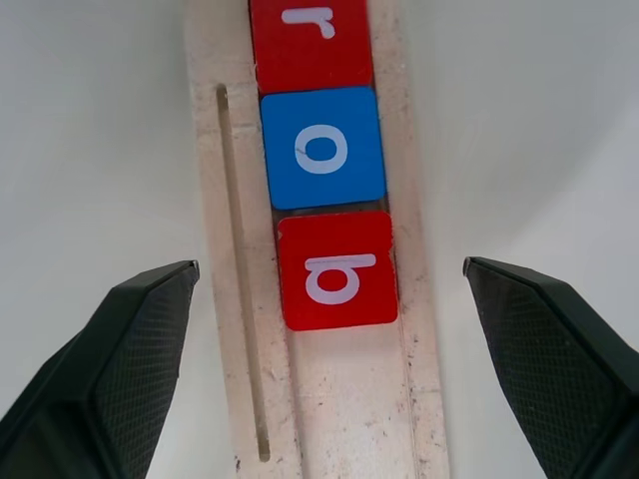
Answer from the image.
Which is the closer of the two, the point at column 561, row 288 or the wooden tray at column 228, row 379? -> the point at column 561, row 288
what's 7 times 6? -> 7 times 6 is 42.
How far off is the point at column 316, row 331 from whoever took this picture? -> 4.3 in
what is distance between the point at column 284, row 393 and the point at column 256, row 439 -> 0.6 in
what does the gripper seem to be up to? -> it looks like it's lining up letter tiles in a holder or getting ready to pick one up.
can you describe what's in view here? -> a pale, worn-looking holder with a long slot down one side runs through the middle of the view, holding a line of red and blue tiles with white letters on them. it sits on a plain light surface, and two dark textured gripper fingers poke in from the lower left and lower right.
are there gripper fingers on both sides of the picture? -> yes, there's one on the left and one on the right.
